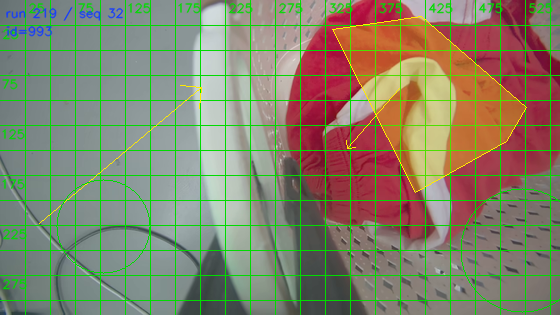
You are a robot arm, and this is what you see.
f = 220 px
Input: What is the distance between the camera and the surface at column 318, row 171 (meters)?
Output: The surface at column 318, row 171 is at a depth of 0.208 meters.
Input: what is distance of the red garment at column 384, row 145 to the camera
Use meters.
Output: From the lens, the red garment at column 384, row 145 is about 0.171 meters away.
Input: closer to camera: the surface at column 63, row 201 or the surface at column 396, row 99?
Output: In the comparison between the surface at column 63, row 201 and the surface at column 396, row 99, the closer to the camera is the surface at column 396, row 99.
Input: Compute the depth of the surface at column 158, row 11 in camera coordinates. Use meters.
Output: From the viewpoint of this photo, the surface at column 158, row 11 is 0.383 meters away.
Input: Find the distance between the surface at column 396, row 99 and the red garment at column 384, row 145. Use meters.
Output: Straight-line distance, the surface at column 396, row 99 to the red garment at column 384, row 145: 0.038 meters.
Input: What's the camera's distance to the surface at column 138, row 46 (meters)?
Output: The surface at column 138, row 46 has a depth from the camera of 0.389 meters.
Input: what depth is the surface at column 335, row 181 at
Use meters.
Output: Looking through the camera, the surface at column 335, row 181 is about 0.183 meters away.
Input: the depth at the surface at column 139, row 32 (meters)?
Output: The camera is separated from the surface at column 139, row 32 by 0.386 meters.
